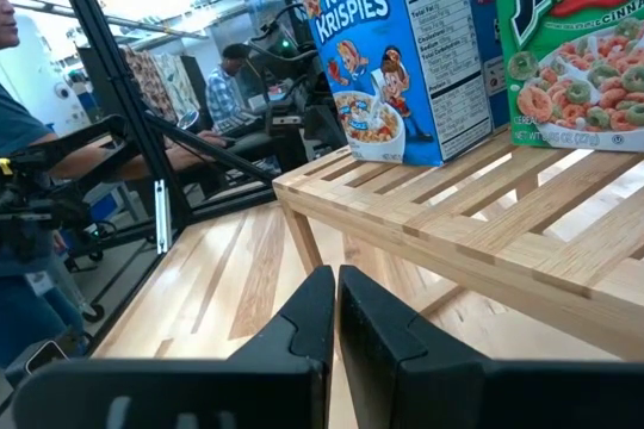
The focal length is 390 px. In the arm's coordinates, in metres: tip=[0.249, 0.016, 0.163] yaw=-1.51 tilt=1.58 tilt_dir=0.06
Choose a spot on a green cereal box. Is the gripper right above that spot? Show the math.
Green cereal box: pixel (589, 48)
Where the gripper would land: (336, 286)
Gap right in the image ≈ 0.108 m
Gap up in the image ≈ 0.051 m
Image right, in the arm's axes = (cos(yaw), sin(yaw)) = (cos(-1.51), sin(-1.51)) = (0.061, -0.998)
Image up, in the arm's axes = (-sin(yaw), cos(yaw)) = (0.998, 0.061)
Move = gap right * image right + gap up * image up = 0.108 * (0.061, -0.998) + 0.051 * (0.998, 0.061) = (0.057, -0.105) m
New position = tip + move = (0.249, 0.016) + (0.057, -0.105) = (0.306, -0.089) m
Distance to move = sqrt(0.057^2 + (-0.105)^2) = 0.119 m
Lined up (within 0.02 m)? 0.119 >= 0.02, so no
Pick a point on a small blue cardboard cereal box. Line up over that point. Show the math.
Small blue cardboard cereal box: pixel (398, 53)
Where the gripper would land: (336, 286)
Gap right in the image ≈ 0.054 m
Gap up in the image ≈ 0.090 m
Image right, in the arm's axes = (cos(yaw), sin(yaw)) = (cos(-1.51), sin(-1.51)) = (0.061, -0.998)
Image up, in the arm's axes = (-sin(yaw), cos(yaw)) = (0.998, 0.061)
Move = gap right * image right + gap up * image up = 0.054 * (0.061, -0.998) + 0.090 * (0.998, 0.061) = (0.093, -0.048) m
New position = tip + move = (0.249, 0.016) + (0.093, -0.048) = (0.342, -0.032) m
Distance to move = sqrt(0.093^2 + (-0.048)^2) = 0.105 m
Lined up to begin with (within 0.02 m)? 0.105 >= 0.02, so no
